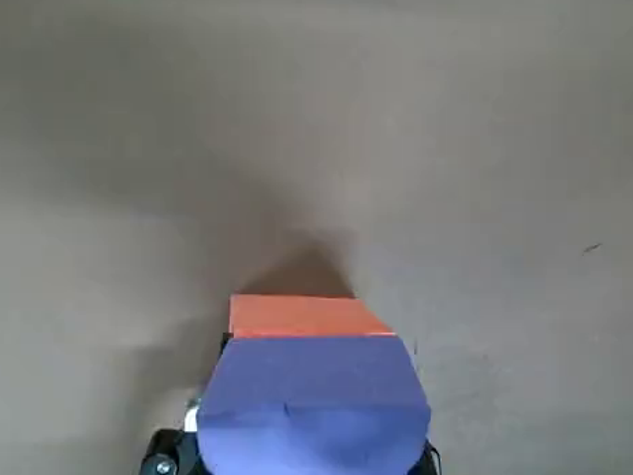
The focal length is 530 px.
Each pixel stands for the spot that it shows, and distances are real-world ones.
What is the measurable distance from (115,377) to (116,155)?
101 millimetres

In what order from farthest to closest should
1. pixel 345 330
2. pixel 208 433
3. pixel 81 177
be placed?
1. pixel 81 177
2. pixel 345 330
3. pixel 208 433

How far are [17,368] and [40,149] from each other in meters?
0.098

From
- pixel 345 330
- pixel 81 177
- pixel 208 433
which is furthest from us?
pixel 81 177

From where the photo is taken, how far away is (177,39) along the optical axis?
0.229 m

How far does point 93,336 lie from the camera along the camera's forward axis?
0.799 ft

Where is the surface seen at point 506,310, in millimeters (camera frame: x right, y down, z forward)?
(96, 37, 260)

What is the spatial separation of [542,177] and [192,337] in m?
0.183

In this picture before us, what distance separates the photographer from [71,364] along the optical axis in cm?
24.5

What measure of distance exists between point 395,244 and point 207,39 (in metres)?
0.122

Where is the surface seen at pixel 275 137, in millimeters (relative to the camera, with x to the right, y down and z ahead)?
(-18, -44, 238)

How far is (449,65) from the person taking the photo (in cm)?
24.0

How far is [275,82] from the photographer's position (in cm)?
23.5

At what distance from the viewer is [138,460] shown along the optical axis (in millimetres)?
254

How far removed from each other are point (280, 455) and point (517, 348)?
0.179m

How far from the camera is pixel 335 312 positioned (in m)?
0.230

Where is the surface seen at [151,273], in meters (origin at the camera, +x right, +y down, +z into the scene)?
(-0.074, 0.016, 0.242)

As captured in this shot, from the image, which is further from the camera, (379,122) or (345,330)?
(379,122)

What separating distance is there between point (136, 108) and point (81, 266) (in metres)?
0.073

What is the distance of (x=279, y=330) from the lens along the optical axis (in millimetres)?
191

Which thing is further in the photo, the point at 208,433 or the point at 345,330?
the point at 345,330

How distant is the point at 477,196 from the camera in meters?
0.250

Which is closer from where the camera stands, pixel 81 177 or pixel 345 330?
pixel 345 330
